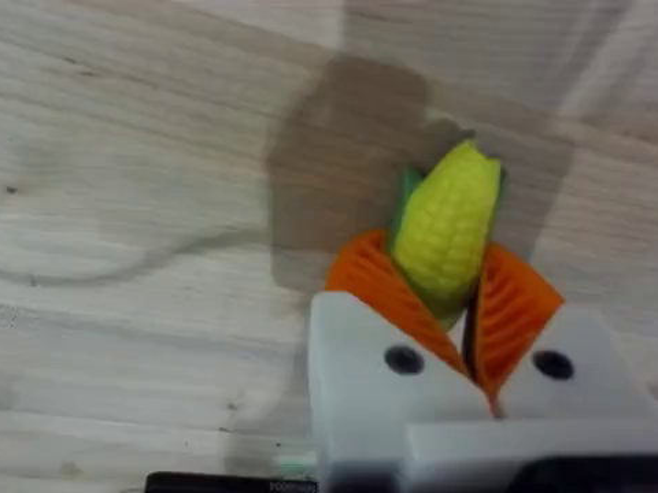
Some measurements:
[request] Let me know the depth of the vegetable at (447, 221). Report lengths in cm.
[reply] approximately 16.7cm
[request] Give the depth of point (126, 307) relative to the camera. Report lengths in cm.
[reply] approximately 20.4cm
[request] Along the viewing direction, how far away is point (481, 141)? Report lengths in cm.
[reply] approximately 17.6cm
